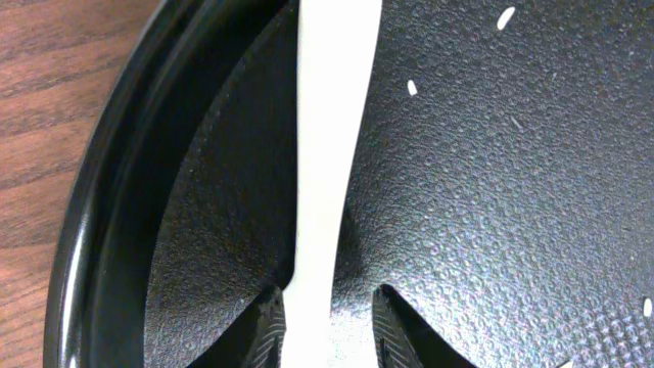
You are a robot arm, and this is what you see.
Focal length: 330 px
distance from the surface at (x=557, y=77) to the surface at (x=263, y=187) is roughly ninety-nine millimetres
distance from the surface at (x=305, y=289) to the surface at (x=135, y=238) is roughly fifty-one millimetres
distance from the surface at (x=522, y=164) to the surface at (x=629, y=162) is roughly thirty-nine millimetres
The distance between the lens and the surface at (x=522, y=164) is one hundred seven millimetres.
